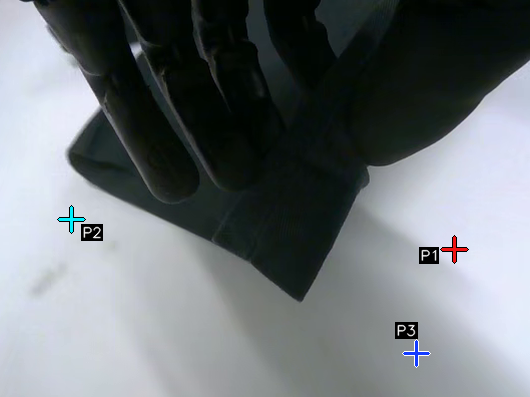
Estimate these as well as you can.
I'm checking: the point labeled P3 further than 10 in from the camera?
No.
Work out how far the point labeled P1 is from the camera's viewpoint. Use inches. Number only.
6.5
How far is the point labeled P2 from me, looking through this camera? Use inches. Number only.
10.7
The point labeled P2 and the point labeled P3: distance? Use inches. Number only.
9.1
